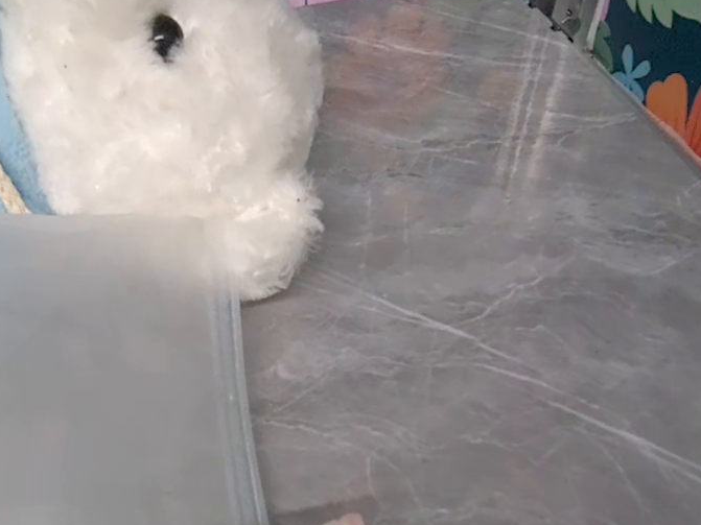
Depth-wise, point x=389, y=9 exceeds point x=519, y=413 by 8.5 in.
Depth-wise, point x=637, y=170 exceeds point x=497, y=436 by 4.7 in.
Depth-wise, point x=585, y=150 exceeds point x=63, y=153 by 6.1 in.
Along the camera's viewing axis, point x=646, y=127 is 14.7 in out.
